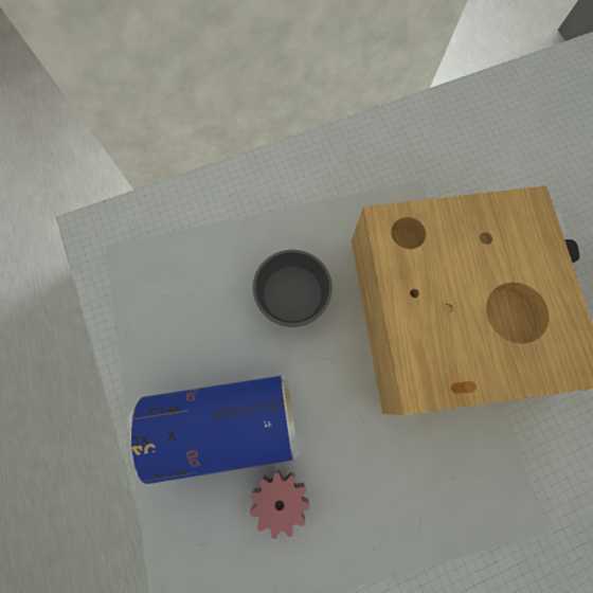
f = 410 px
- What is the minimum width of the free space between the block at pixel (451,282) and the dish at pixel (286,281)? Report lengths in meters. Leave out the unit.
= 0.029
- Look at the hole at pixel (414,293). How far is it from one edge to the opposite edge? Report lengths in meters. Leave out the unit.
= 0.007
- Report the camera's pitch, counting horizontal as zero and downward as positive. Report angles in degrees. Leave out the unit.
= 75
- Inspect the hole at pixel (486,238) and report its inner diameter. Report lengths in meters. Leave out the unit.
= 0.011
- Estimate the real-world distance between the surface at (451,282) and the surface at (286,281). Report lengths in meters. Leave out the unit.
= 0.149
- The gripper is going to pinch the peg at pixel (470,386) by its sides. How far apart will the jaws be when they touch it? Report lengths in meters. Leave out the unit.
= 0.008
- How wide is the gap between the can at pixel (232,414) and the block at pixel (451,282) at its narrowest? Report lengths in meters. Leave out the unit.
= 0.079
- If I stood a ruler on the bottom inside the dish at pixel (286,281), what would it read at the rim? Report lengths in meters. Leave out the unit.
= 0.022
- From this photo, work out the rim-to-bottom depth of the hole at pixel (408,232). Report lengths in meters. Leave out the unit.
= 0.022
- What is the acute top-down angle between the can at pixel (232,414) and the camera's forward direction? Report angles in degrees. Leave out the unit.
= 79
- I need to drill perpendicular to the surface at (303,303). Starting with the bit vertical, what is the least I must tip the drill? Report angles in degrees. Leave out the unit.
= 0
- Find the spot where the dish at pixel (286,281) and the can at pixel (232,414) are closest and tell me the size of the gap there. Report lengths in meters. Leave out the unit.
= 0.044
